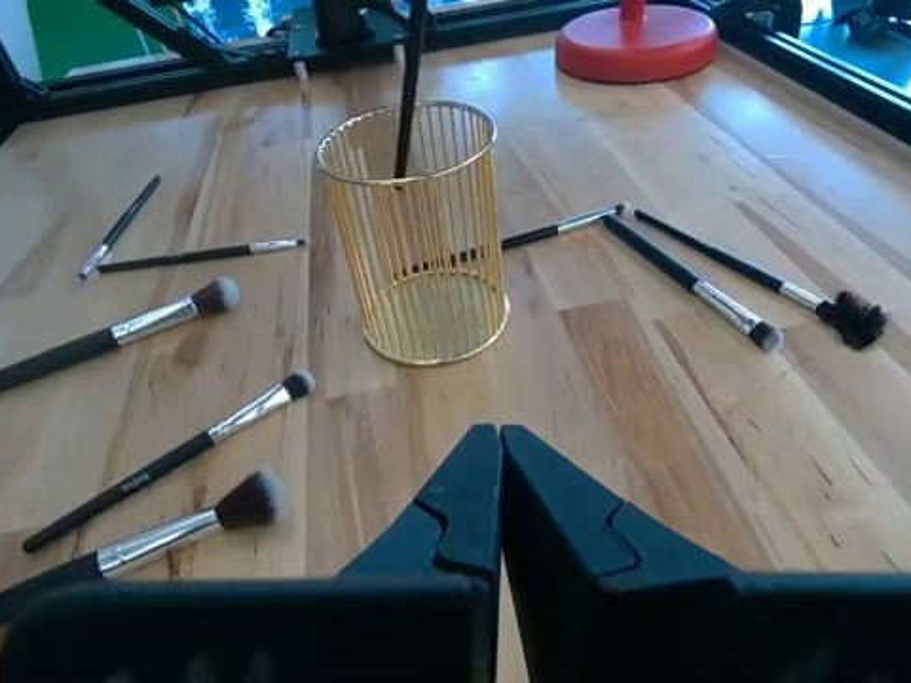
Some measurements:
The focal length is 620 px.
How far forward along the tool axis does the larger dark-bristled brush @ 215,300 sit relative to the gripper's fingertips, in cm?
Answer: 25.0 cm.
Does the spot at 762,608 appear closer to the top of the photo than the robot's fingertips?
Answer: No.
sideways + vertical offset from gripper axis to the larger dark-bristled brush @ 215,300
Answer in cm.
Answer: Left: 14.6 cm, down: 4.7 cm.
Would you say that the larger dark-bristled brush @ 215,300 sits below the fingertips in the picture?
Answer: No.
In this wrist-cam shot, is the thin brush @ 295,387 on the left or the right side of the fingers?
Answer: Left.
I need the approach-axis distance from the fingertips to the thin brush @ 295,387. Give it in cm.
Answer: 18.0 cm.
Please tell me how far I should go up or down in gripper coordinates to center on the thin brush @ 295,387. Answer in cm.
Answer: Down: 7.0 cm.
